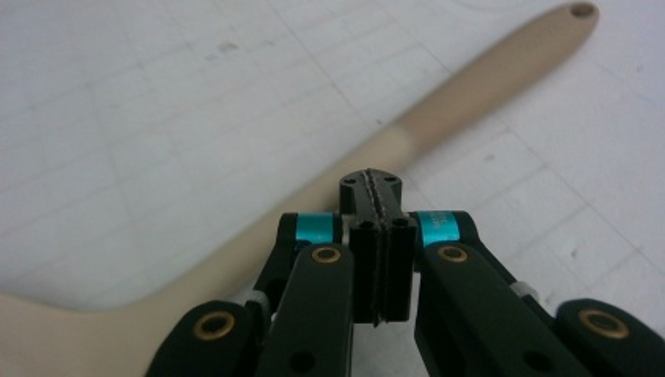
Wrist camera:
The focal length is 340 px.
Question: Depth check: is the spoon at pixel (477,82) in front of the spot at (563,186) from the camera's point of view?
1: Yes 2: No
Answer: 2: No

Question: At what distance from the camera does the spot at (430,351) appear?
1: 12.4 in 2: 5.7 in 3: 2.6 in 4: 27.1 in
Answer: 3: 2.6 in

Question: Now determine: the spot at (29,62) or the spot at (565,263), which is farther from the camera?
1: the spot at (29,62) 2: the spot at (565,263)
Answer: 1: the spot at (29,62)

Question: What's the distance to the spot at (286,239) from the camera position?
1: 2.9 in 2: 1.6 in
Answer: 1: 2.9 in

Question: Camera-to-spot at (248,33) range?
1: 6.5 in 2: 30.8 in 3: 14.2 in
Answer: 1: 6.5 in

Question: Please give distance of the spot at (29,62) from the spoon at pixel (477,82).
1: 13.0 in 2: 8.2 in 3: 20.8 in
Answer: 2: 8.2 in

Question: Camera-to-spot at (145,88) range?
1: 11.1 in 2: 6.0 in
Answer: 2: 6.0 in

